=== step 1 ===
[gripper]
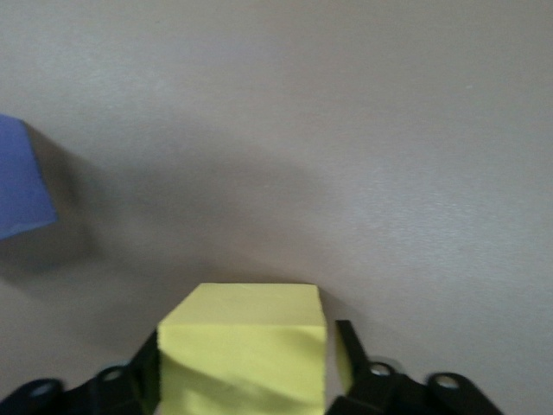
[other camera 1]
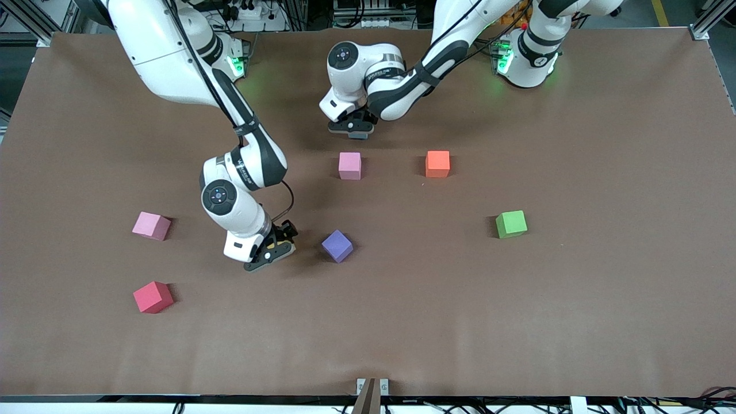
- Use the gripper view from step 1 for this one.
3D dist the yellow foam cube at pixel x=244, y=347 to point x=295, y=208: 8.2 centimetres
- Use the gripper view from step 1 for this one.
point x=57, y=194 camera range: 18.5 centimetres
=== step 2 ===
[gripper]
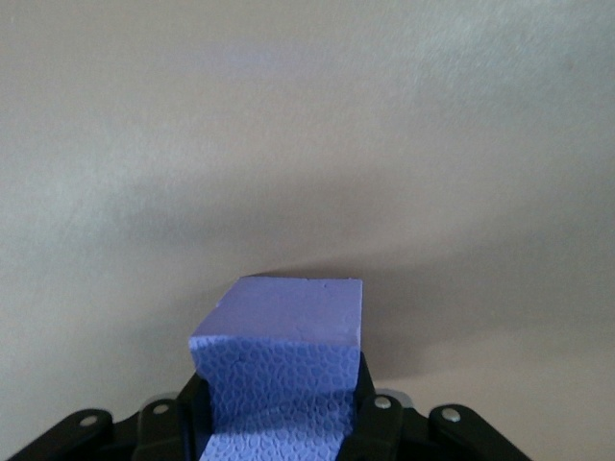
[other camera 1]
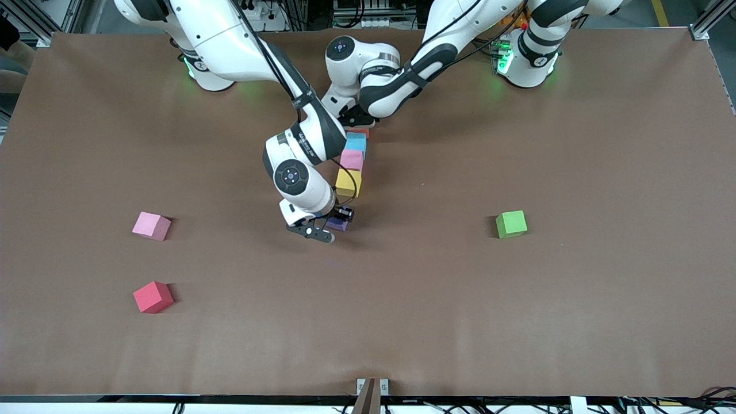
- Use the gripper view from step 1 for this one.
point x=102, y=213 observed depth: 18.4 centimetres
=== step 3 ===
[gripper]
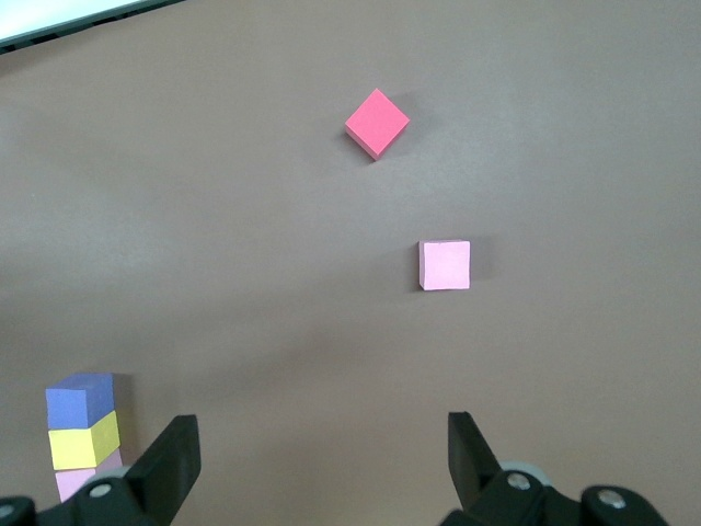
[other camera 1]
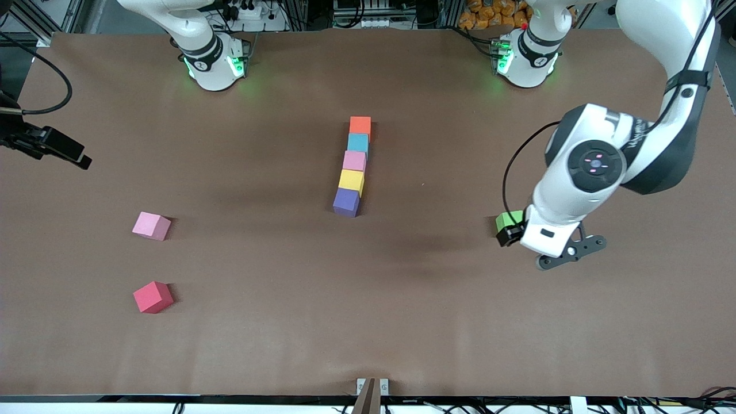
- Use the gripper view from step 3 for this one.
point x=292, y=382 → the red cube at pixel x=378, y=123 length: 39.6 centimetres
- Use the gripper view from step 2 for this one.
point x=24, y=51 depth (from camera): 16.6 centimetres
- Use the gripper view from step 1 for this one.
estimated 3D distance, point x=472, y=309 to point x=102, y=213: 20.6 centimetres
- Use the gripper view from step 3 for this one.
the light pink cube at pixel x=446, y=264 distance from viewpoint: 56.4 centimetres
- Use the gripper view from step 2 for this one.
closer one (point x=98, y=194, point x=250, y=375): Point x=250, y=375
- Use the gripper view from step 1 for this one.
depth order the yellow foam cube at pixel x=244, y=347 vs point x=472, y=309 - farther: Point x=472, y=309
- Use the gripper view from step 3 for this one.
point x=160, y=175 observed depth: 61.7 centimetres
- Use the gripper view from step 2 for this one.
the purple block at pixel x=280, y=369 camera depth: 12.0 centimetres
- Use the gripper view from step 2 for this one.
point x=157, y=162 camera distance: 17.3 centimetres
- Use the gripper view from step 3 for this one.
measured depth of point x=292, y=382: 64.5 centimetres
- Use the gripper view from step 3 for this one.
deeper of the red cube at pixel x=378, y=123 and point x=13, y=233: Point x=13, y=233
